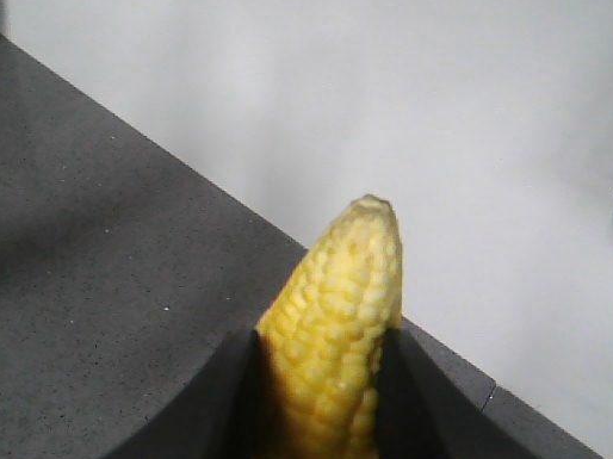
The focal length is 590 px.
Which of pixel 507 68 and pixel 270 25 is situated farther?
pixel 270 25

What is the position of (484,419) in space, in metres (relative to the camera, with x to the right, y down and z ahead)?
(0.026, 0.027, 0.086)

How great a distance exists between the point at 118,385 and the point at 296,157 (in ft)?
0.987

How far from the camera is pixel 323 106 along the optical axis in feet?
2.023

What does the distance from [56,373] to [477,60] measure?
46.9cm

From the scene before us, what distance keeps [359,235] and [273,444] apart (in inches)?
1.70

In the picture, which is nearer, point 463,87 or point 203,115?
point 463,87

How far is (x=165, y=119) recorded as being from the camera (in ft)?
2.550

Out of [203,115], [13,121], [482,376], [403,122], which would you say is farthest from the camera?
[13,121]

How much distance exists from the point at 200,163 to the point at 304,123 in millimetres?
192

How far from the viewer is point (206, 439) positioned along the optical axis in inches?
3.08

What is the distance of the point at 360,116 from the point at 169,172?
0.299 m

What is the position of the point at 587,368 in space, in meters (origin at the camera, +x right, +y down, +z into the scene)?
(0.275, 0.137, 0.581)

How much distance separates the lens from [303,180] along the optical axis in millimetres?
685

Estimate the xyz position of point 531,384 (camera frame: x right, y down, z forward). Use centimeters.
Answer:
(23.9, 16.5, 63.1)

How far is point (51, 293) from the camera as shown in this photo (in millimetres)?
617

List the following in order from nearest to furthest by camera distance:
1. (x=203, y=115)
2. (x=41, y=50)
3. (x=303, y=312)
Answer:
(x=303, y=312) < (x=203, y=115) < (x=41, y=50)

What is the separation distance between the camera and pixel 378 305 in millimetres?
111

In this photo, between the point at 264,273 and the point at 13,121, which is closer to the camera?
the point at 264,273

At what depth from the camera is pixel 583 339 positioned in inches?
22.36

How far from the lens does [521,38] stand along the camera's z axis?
470mm

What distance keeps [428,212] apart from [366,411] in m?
0.507

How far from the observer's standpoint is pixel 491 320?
2.035 ft
